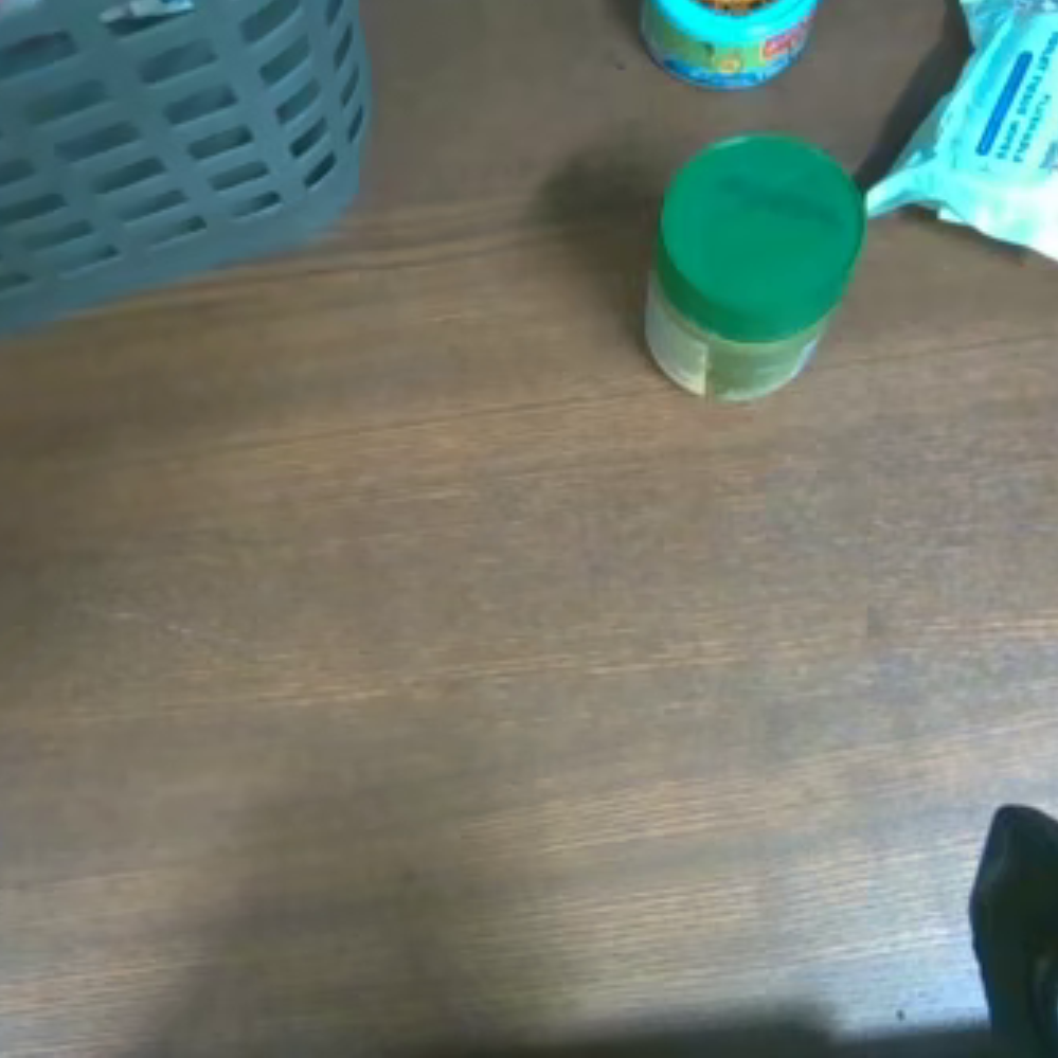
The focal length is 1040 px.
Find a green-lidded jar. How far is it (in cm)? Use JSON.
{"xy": [760, 227], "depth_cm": 33.7}
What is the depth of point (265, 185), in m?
0.400
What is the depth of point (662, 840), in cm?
36.5
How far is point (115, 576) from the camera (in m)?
0.417
